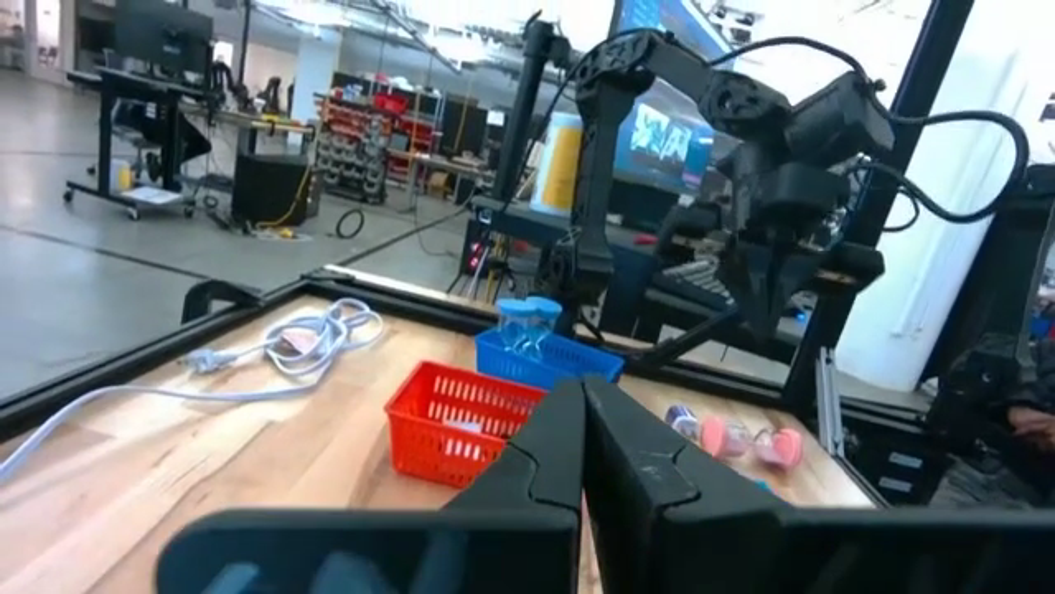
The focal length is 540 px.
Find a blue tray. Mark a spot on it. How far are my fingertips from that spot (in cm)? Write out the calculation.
Where the fingertips would meet: at (581, 395), depth ≈ 11.0 cm
Blue tray: at (497, 362), depth ≈ 58.0 cm
Forward = object depth - fingertip depth = 58.0 - 11.0 = 47.0 cm
Right of the fingertips ≈ -4.8 cm
Down from the fingertips ≈ 4.6 cm
Distance = √(forward² + right² + down²) = √(47.0² + (-4.8)² + 4.6²) = 47.5 cm
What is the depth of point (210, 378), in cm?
48.1
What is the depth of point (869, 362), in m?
3.928
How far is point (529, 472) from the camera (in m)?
0.065
